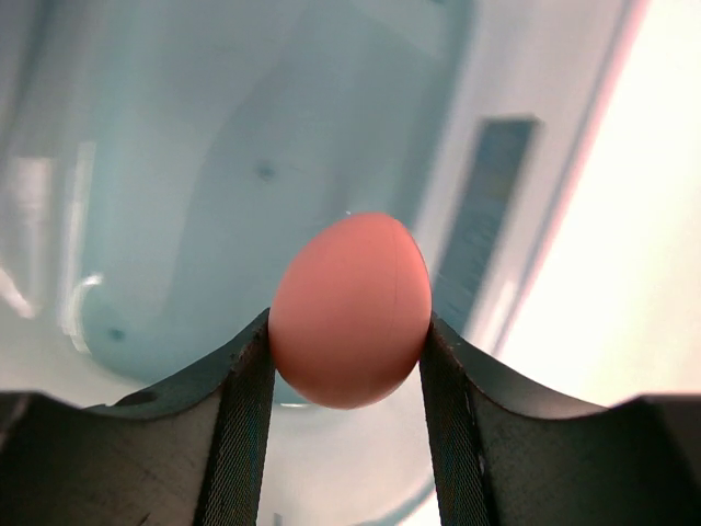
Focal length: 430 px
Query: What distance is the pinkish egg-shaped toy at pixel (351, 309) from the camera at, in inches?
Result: 4 inches
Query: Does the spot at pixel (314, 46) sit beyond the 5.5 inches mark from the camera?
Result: Yes
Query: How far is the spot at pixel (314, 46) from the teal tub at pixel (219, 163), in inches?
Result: 3 inches
